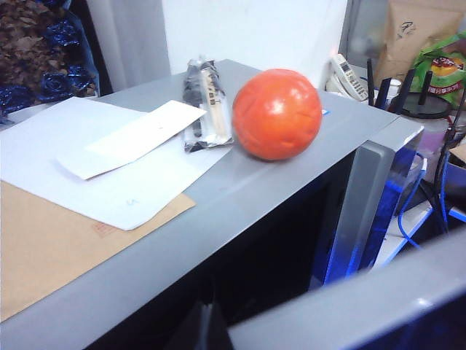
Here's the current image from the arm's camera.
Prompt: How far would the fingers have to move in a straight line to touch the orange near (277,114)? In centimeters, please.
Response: The orange near (277,114) is located 18.3 cm from the end effector's fingertips.

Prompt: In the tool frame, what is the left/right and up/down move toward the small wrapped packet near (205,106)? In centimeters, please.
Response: The in-plane displacement from the gripper axis to the small wrapped packet near (205,106) amounts to 3.0 cm to the left and 2.9 cm down.

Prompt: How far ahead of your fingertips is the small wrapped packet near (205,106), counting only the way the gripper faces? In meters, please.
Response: Ignoring sideways offset, the small wrapped packet near (205,106) is ahead of the fingertips along the tool axis by 0.289 m.

